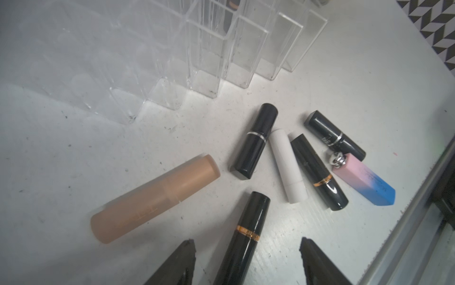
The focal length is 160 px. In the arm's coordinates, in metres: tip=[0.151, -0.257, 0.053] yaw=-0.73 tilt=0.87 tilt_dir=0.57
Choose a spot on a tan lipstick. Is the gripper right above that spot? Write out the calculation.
Tan lipstick: at (155, 200)
Going straight down, the gripper lands at: (230, 237)
Offset right in the image ~ -0.057 m
Offset up in the image ~ 0.024 m
Image right, in the arm's axes = (cos(yaw), sin(yaw)) = (cos(-0.73), sin(-0.73)) = (0.745, -0.667)
Image up, in the arm's axes = (-sin(yaw), cos(yaw)) = (0.667, 0.745)
Move = offset right * image right + offset up * image up = -0.057 * (0.745, -0.667) + 0.024 * (0.667, 0.745) = (-0.026, 0.056) m
Target = tip + move = (0.151, -0.257) + (-0.026, 0.056) = (0.125, -0.201) m
Distance to move = sqrt((-0.026)**2 + 0.056**2) = 0.062 m
Lined up (within 0.02 m)? 0.062 >= 0.02, so no
